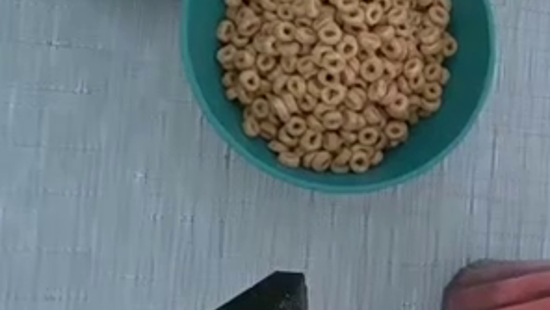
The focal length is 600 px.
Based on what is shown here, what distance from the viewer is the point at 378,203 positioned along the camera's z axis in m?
0.354

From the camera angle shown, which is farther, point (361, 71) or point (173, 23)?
point (173, 23)

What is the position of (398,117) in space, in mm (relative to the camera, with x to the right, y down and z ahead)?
(66, -20, 317)

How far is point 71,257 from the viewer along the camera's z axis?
0.344 metres

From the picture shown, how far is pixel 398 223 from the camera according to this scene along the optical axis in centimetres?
35.4

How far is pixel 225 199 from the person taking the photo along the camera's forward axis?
13.79 inches

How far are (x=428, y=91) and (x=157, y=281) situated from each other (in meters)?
0.179

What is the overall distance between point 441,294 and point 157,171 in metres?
0.178

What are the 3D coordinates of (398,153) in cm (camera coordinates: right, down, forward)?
(6.6, -0.1, 31.7)

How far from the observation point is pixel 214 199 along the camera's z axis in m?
0.350

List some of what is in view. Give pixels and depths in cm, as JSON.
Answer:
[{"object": "teal bowl", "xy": [337, 28], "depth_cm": 30.2}]

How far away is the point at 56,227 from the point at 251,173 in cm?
10.4

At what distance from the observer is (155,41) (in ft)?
1.169

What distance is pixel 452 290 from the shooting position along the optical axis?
0.338 meters

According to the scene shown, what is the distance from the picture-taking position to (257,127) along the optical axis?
1.061 feet

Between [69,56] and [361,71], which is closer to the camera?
[361,71]
